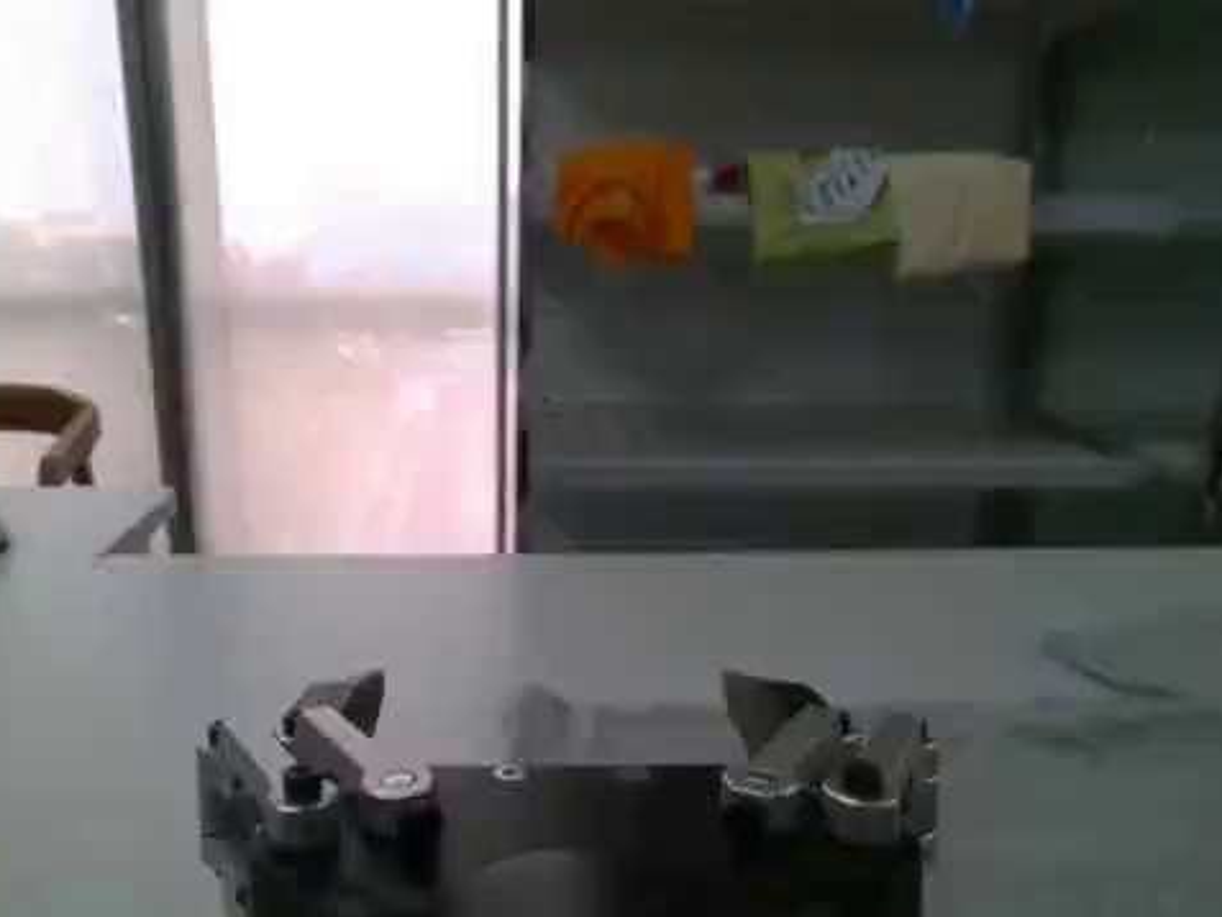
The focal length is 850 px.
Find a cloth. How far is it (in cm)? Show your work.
Pixel: (959, 195)
Opposite edges: (960, 154), (960, 270)
Apparent size = 270 − 154 = 116 px
Physical size ≈ 15.1 cm
Distance from the camera = focal length × physical size / apparent size = 850 × 15.1 / 116 = 110.6 cm
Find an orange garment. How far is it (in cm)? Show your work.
Pixel: (623, 201)
Opposite edges: (556, 205), (691, 201)
Apparent size = √((691 − 556)² + (205 − 201)²) = 135 px
Physical size ≈ 17.5 cm
Distance from the camera = focal length × physical size / apparent size = 850 × 17.5 / 135 = 110.2 cm
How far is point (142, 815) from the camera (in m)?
0.367
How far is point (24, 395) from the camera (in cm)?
163.7
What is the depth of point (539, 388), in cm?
152.9
